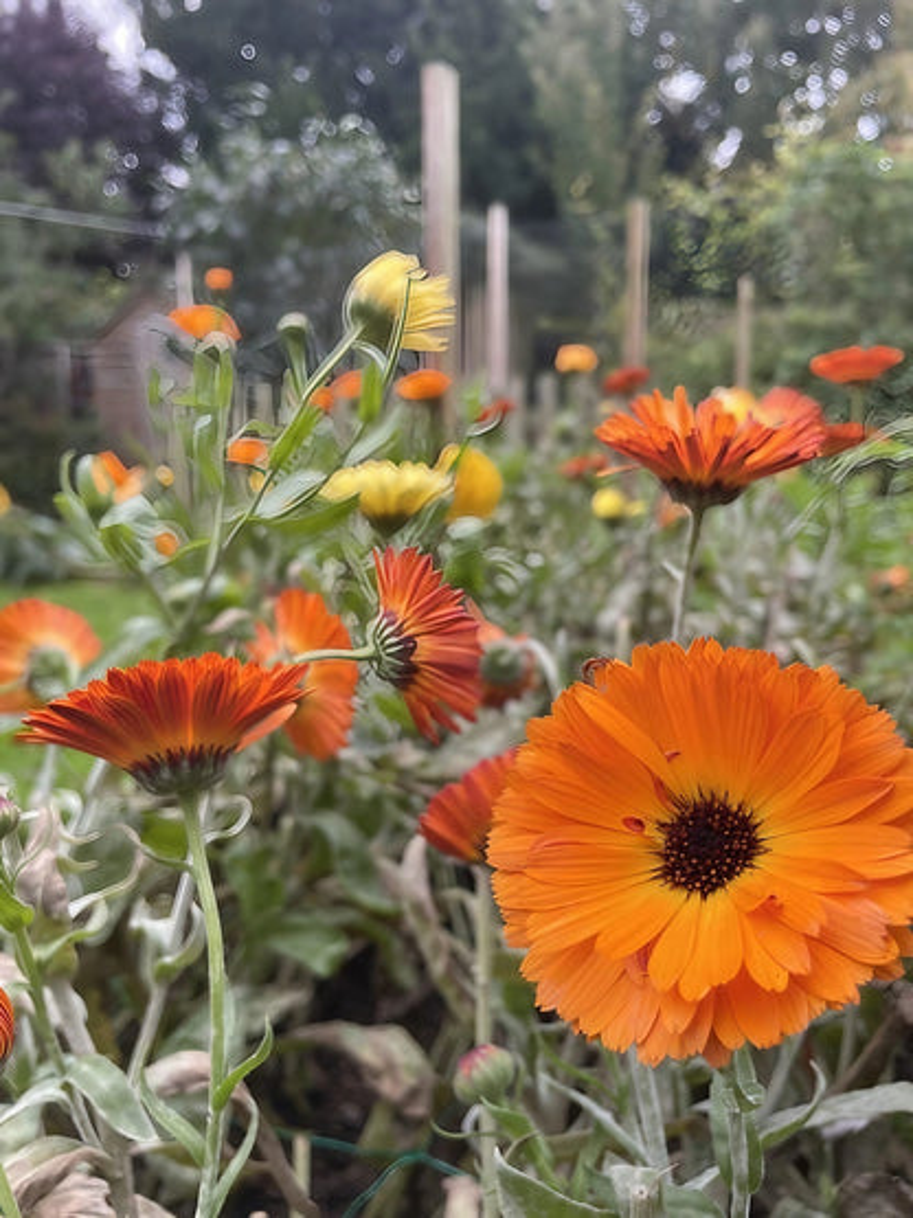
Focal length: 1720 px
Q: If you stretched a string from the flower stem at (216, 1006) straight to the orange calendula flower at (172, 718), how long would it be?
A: 7.7cm
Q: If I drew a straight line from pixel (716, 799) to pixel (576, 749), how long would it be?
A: 4.3cm
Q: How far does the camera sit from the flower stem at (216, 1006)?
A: 45.4cm
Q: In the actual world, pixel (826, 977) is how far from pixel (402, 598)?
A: 15.6cm
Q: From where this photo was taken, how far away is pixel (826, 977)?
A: 40.6cm
